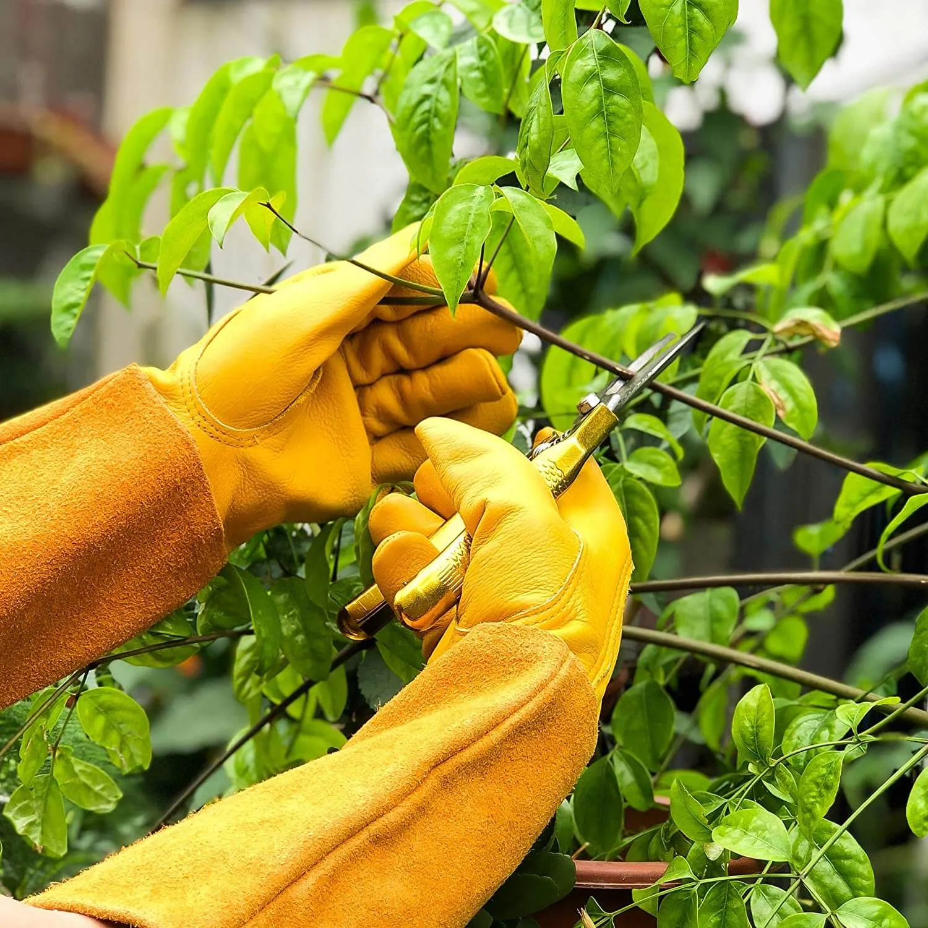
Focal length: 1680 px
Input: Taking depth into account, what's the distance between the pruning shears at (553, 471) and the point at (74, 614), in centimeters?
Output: 25.0cm.
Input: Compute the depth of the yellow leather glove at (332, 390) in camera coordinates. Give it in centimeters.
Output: 90.0cm.
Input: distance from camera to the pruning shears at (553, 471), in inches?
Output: 32.5in.
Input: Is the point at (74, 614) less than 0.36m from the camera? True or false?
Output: False.
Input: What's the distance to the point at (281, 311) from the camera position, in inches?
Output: 33.5in.
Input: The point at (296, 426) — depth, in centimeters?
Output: 88.5cm.
